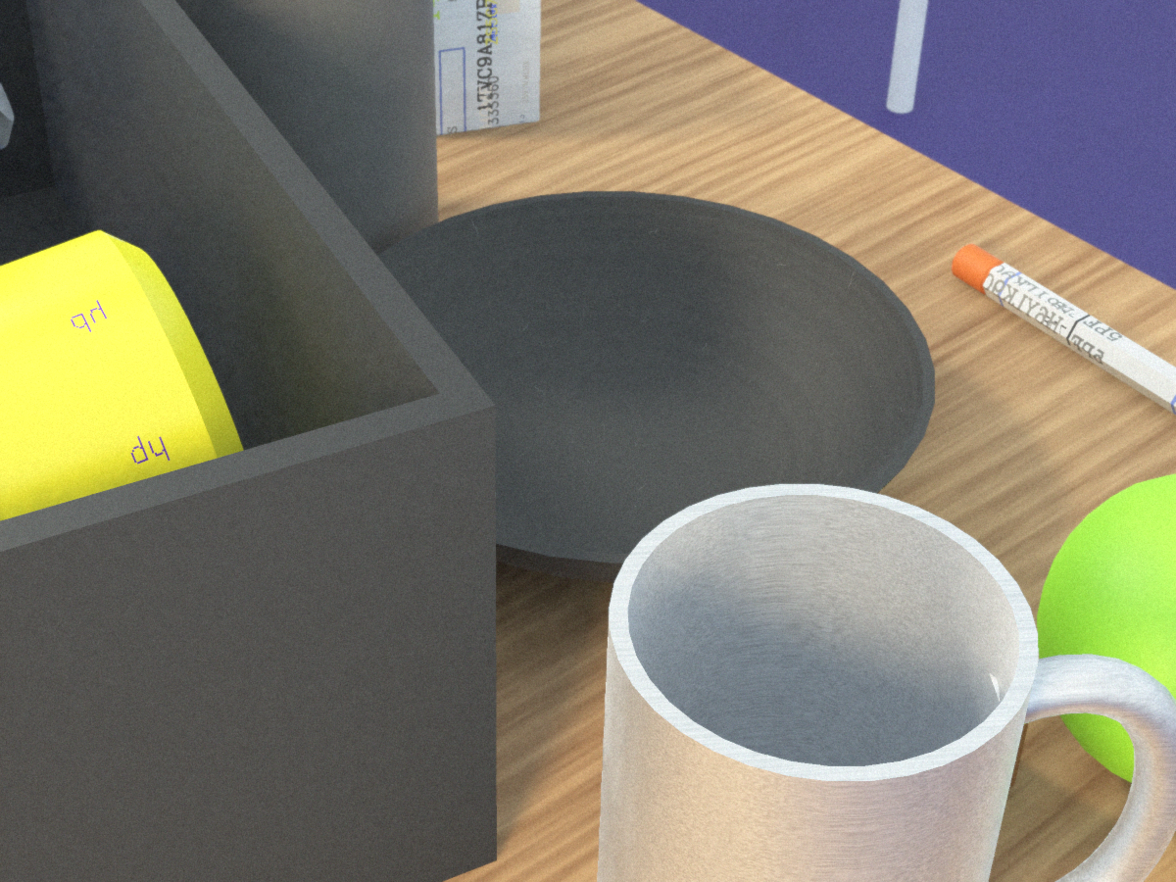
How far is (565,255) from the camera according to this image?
1.871ft

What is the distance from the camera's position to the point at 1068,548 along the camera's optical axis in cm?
43.9

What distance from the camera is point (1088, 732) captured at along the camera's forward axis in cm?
43.0

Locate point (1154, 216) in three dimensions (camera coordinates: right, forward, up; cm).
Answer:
(56.6, 205.6, 22.4)

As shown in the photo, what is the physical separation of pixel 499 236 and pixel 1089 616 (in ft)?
0.696

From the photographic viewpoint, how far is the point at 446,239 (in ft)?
1.826

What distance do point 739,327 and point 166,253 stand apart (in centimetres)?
15.5

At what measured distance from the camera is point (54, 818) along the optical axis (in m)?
0.362

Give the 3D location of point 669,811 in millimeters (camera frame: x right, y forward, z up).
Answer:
(13, 326, -59)

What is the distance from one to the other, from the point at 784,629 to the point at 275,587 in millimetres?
93

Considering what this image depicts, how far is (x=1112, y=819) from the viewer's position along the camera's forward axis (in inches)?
17.44

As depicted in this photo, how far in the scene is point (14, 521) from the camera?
32.8cm

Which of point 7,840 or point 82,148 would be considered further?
point 82,148

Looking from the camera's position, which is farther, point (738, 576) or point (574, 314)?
point (574, 314)

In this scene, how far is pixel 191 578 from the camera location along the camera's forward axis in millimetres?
345

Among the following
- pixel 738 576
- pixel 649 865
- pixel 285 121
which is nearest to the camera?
pixel 649 865

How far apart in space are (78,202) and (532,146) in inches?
5.69

